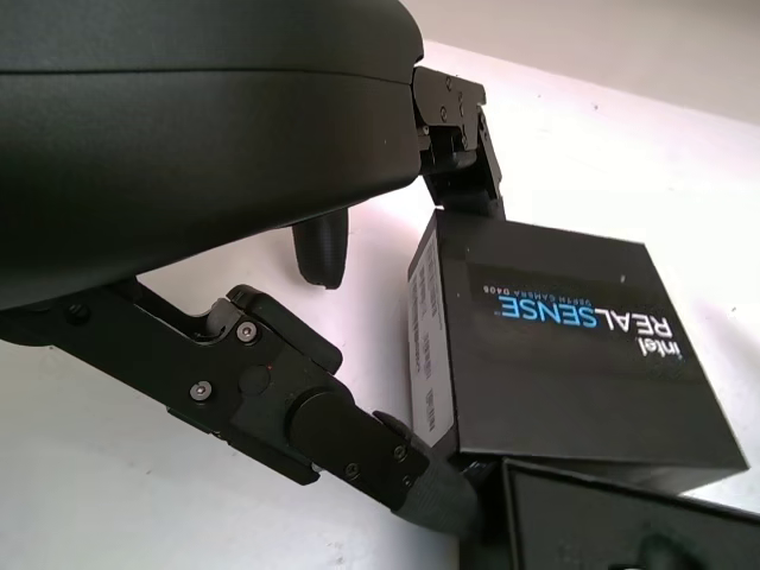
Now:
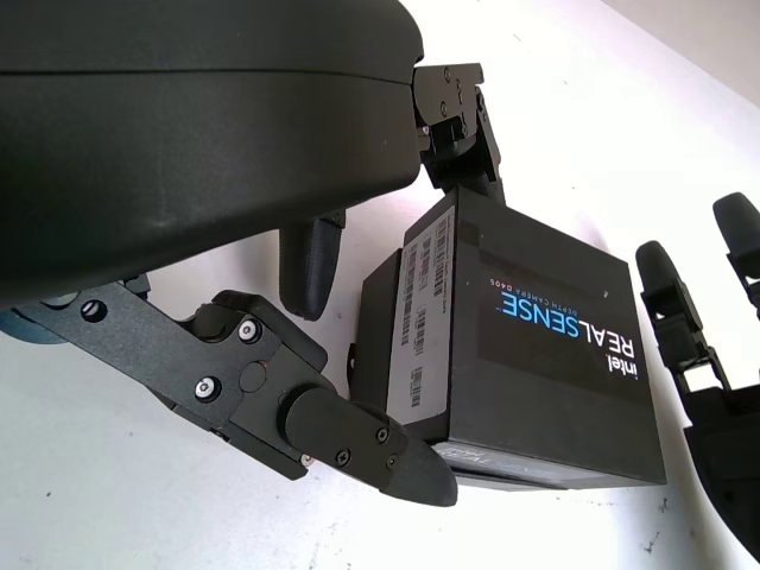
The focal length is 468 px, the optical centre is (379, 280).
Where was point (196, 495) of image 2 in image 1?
out of view
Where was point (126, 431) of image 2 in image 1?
out of view
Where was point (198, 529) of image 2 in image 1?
out of view
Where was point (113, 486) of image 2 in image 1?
out of view
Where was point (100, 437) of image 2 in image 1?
out of view
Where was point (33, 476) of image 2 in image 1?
out of view
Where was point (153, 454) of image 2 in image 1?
out of view
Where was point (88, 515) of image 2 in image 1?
out of view
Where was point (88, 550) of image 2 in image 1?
out of view
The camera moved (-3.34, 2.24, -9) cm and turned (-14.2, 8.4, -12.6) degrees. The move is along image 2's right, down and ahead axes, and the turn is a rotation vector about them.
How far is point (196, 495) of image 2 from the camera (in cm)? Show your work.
Match in image 1: out of view, so can't triangulate
Depth ≈ 15.7 cm
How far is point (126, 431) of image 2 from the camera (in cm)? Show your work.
Match in image 1: out of view, so can't triangulate
Depth ≈ 15.4 cm
